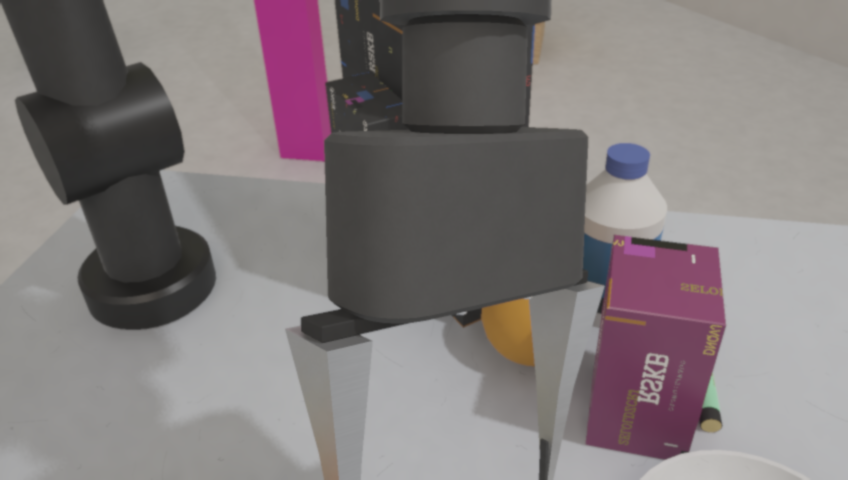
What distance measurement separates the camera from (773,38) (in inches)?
130.68

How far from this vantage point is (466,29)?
24.7 centimetres

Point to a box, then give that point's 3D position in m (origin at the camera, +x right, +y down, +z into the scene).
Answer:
(655,346), at (0.134, 0.062, 0.420)

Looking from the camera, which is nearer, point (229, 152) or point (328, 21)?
point (229, 152)

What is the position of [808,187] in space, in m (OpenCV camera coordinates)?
(1.232, -0.168, 2.330)

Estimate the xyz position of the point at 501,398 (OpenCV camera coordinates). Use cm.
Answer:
(5.6, 11.4, 52.1)

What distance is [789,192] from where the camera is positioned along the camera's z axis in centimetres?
231.0

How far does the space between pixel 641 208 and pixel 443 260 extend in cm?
31.0

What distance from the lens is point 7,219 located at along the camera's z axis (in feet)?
7.622

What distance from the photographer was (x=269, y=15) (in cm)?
226.8

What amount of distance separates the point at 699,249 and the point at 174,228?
40.5 centimetres

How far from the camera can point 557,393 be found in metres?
0.326

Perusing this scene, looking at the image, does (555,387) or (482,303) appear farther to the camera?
(555,387)

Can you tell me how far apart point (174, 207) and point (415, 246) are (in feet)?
1.827

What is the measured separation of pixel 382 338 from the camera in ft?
1.884

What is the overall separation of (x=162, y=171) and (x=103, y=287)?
0.801 ft

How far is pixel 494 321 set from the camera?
51.6cm
